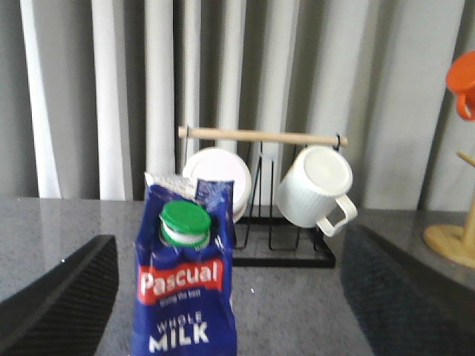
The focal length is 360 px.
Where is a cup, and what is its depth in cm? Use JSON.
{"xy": [315, 185], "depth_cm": 45.5}
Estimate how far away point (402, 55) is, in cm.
64.0
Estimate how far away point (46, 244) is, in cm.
52.1
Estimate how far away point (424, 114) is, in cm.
66.6
